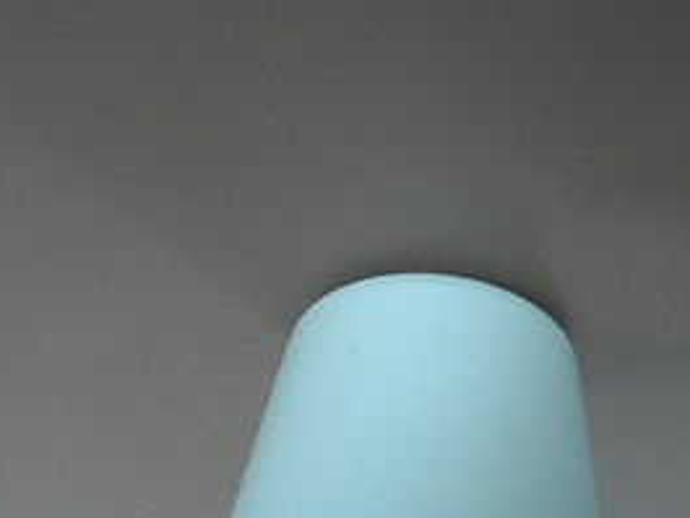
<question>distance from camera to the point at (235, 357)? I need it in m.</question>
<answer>0.259m</answer>
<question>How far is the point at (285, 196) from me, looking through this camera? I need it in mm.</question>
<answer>212mm</answer>
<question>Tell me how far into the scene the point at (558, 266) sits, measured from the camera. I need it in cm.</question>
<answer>21.9cm</answer>
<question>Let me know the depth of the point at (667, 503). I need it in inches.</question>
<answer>11.5in</answer>
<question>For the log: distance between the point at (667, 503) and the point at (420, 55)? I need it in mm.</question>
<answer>158mm</answer>
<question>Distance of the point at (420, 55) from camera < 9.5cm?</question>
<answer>no</answer>
